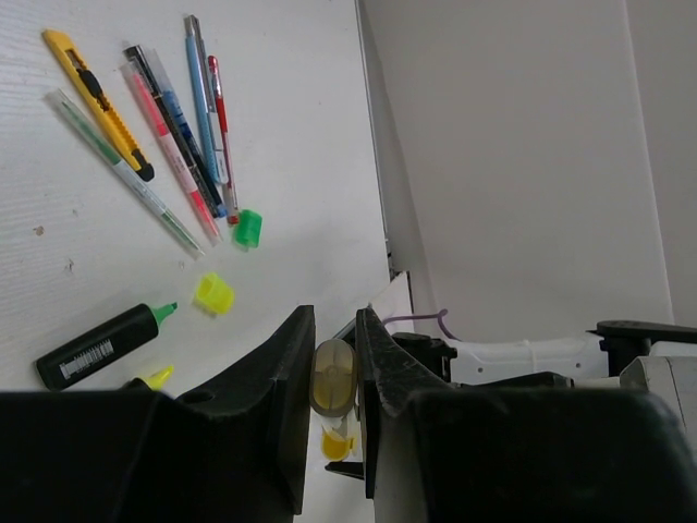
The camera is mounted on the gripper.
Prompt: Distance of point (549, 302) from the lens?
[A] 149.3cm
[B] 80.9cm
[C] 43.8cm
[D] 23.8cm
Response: B

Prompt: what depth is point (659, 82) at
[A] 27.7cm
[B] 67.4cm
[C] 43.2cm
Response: B

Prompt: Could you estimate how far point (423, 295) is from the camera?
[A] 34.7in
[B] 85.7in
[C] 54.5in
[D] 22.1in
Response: A

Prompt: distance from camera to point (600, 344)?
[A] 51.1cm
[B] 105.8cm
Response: A

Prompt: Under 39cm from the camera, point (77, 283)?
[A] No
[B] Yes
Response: B

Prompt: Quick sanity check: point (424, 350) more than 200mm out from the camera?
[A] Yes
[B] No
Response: A

